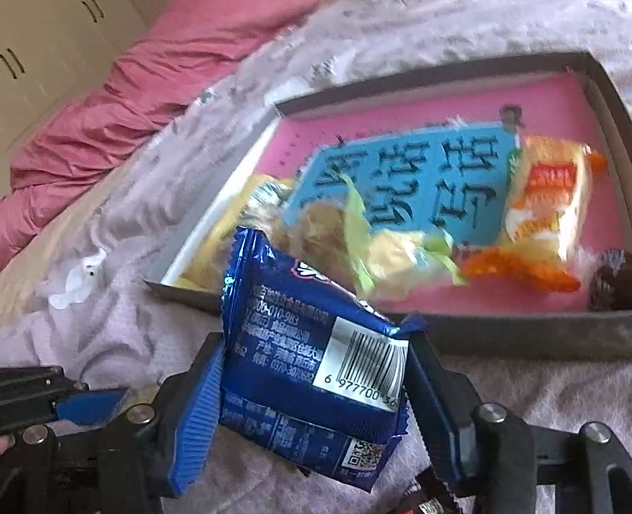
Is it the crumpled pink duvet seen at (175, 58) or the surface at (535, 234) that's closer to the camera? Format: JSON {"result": "surface at (535, 234)"}
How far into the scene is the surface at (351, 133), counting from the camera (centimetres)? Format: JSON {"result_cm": 31}
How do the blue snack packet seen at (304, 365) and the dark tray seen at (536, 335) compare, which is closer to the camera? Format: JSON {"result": "blue snack packet"}
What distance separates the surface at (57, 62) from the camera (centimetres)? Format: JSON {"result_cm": 178}
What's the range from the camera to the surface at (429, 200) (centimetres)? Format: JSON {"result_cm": 22}
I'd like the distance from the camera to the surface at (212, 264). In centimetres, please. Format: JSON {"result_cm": 24}
